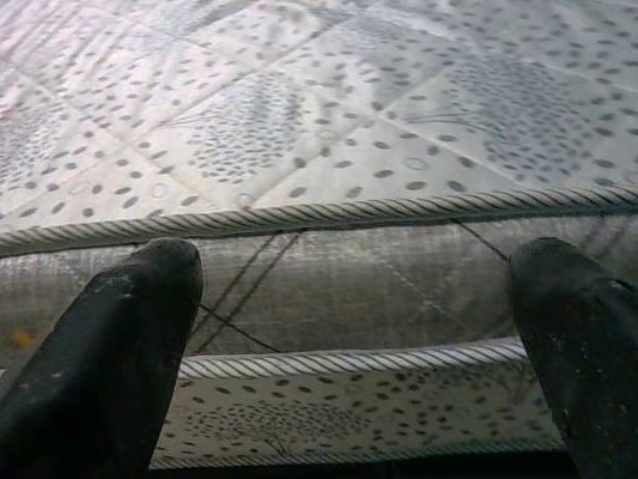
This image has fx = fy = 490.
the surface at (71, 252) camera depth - 225 millimeters
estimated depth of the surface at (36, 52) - 392 millimeters
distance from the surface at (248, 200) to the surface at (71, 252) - 85 millimeters
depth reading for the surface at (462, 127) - 242 millimeters
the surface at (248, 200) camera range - 228 millimeters
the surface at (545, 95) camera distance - 253 millimeters
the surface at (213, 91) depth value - 303 millimeters
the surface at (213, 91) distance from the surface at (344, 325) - 173 millimeters
